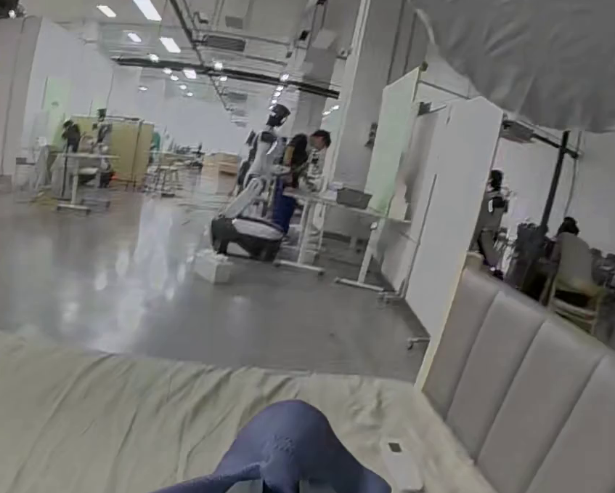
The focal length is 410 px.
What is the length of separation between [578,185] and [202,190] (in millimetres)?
7200

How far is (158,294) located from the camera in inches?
106.90

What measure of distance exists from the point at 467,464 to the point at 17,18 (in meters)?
8.214

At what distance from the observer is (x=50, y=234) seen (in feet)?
12.175

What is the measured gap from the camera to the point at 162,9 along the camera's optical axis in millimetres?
6537

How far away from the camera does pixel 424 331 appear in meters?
3.129

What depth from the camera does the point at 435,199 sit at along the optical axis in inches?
129.09

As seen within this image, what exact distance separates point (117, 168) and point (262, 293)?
484.7 cm

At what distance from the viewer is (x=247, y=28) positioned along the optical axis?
23.452 feet

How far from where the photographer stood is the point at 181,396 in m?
0.807

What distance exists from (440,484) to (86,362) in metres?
0.815

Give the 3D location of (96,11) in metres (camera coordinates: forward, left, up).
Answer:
(6.281, 3.761, 4.518)

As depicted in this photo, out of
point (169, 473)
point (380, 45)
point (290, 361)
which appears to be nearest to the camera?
point (169, 473)

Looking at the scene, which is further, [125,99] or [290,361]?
[125,99]

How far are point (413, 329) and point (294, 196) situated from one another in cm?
175.3

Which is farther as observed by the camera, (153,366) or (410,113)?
(410,113)

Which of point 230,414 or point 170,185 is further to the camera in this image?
point 170,185

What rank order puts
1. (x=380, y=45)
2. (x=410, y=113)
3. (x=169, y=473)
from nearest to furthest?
1. (x=169, y=473)
2. (x=410, y=113)
3. (x=380, y=45)

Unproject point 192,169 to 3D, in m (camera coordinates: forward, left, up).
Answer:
(6.846, 1.950, 1.361)

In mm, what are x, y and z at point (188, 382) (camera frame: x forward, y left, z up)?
(865, 269, -301)

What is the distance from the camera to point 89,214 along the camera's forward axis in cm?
483.0

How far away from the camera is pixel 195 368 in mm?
937

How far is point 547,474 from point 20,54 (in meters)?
7.978
